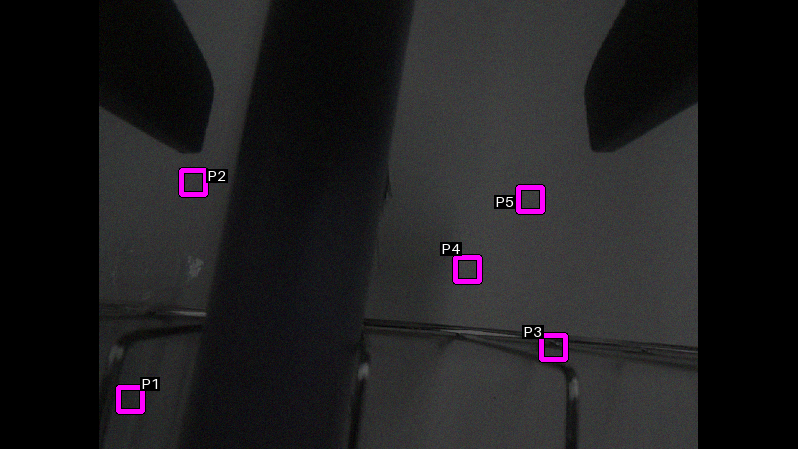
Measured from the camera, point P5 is 21 cm away.
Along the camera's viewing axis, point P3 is 20 cm out.
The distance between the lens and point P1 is 17 cm.
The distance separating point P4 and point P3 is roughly 5 cm.
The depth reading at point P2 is 19 cm.
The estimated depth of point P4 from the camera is 20 cm.
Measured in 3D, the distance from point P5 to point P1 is 18 cm.
